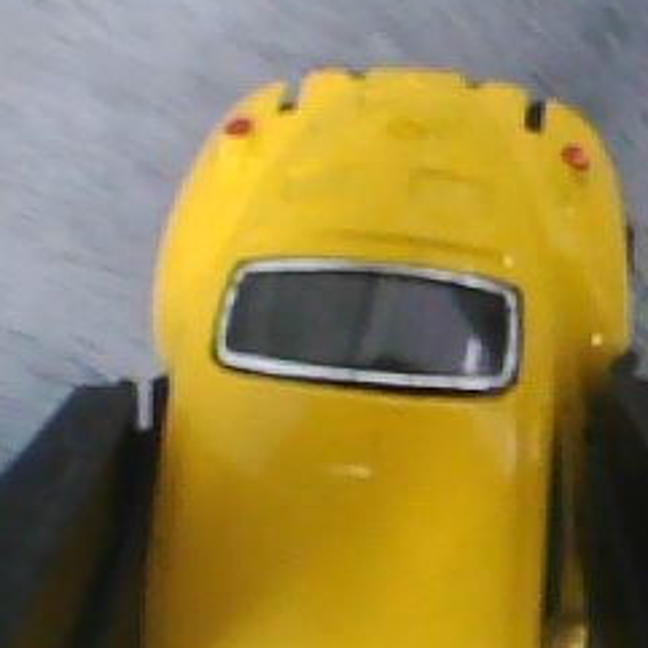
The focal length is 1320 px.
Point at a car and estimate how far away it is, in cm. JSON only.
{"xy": [393, 267], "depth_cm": 11.2}
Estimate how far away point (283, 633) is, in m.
0.11
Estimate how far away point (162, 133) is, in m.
0.27
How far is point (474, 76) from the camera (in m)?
0.24
